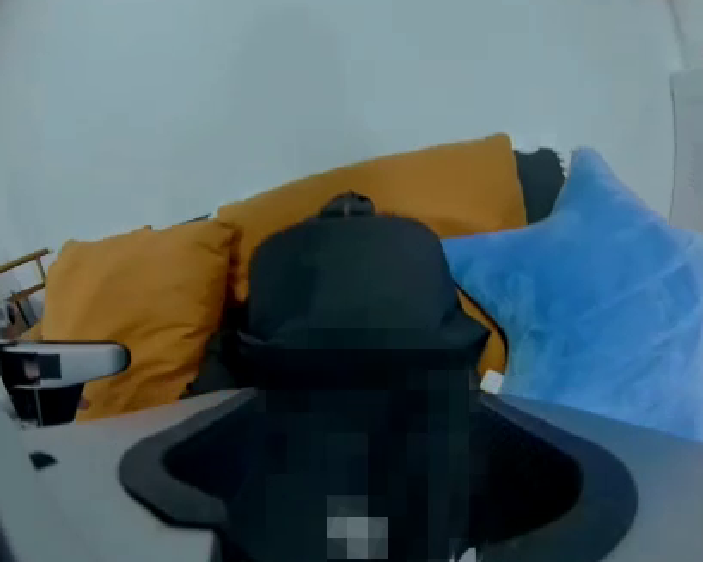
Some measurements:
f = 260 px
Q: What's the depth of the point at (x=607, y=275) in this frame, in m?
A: 0.144
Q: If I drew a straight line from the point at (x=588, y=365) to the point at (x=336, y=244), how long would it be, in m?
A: 0.220
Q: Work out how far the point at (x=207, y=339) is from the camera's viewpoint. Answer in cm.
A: 33.4
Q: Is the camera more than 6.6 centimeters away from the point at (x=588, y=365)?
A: yes
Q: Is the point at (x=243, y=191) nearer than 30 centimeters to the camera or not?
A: no
